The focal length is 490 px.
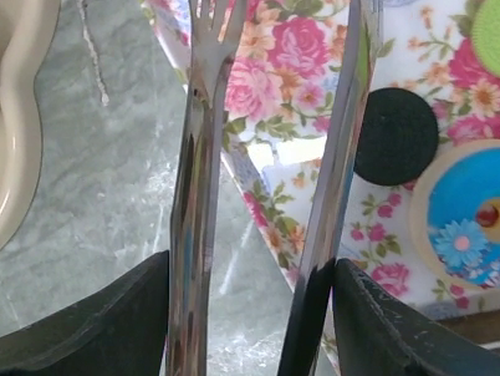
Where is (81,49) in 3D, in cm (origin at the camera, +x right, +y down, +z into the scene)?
(-9.0, -7.4, 26.7)

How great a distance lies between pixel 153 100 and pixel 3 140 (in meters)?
0.08

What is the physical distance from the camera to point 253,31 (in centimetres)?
24.8

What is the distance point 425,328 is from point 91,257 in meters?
0.22

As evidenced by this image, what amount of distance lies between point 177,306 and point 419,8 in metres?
0.18

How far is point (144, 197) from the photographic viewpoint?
267 mm

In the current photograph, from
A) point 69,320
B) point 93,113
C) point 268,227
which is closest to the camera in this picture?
point 69,320

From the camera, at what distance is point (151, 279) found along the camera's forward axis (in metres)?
0.12

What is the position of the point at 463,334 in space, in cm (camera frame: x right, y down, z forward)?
(10.0, 6.8, 22.0)

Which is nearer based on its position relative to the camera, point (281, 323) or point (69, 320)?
point (69, 320)

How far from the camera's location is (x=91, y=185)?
0.892 ft

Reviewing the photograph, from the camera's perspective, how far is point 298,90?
24.6cm

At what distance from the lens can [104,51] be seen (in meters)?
0.27

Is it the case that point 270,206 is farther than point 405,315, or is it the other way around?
point 270,206

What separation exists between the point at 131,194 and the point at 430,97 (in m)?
0.16

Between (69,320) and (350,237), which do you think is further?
(350,237)

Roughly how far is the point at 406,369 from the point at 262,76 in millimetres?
200

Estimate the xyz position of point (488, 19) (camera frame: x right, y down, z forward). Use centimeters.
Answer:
(10.7, -7.6, 21.6)

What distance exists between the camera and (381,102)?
226 mm

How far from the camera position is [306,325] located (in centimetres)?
12.8

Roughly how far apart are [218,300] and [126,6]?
16.3 centimetres

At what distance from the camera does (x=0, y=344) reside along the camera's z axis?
0.272 ft

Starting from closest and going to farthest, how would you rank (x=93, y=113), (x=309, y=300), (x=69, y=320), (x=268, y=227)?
(x=69, y=320)
(x=309, y=300)
(x=268, y=227)
(x=93, y=113)
